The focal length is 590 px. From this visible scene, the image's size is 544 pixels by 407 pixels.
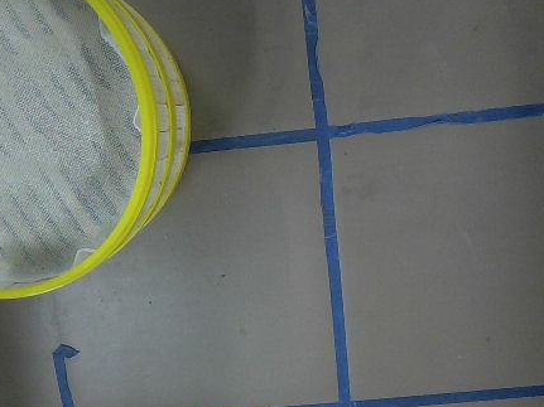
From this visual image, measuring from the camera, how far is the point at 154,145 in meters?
0.356

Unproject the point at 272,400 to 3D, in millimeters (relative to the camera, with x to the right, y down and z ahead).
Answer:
(0, 173, 507)

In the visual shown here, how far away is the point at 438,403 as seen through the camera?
0.499 m

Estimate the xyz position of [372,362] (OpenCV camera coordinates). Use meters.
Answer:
(0.087, 0.137, 0.496)

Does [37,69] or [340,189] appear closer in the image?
[37,69]

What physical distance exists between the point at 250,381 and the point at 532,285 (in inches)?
9.89

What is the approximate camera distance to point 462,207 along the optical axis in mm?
471

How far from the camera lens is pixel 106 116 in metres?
0.386

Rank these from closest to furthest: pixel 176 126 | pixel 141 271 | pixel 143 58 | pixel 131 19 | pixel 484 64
pixel 143 58 < pixel 131 19 < pixel 176 126 < pixel 484 64 < pixel 141 271

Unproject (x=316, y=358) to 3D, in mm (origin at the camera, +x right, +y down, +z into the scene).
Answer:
(38, 134, 499)

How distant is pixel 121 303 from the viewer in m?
0.500

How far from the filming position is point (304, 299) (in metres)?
0.491

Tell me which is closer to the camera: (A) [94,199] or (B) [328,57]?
(A) [94,199]

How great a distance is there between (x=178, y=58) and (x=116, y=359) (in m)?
0.261

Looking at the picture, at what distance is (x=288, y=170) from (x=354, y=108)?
2.79 inches

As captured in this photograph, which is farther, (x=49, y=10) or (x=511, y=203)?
(x=511, y=203)

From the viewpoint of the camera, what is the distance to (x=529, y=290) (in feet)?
1.571

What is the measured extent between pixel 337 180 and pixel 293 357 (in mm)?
157

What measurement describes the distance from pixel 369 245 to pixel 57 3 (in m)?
0.286

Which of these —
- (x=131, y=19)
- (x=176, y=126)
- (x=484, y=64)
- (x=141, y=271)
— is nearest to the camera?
(x=131, y=19)

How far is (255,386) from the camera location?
50.6 centimetres

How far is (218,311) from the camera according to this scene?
497 millimetres

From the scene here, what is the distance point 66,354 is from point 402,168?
12.91 inches
